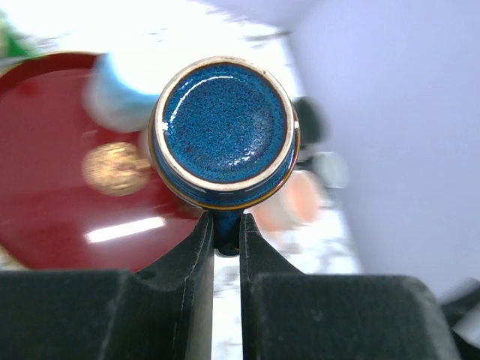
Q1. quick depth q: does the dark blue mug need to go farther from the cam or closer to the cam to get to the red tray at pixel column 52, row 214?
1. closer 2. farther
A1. 2.

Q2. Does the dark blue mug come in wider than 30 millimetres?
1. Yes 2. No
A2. 1.

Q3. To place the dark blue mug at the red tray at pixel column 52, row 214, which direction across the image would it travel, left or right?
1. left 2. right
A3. 1.

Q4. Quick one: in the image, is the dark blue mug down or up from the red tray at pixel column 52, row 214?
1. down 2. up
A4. 2.

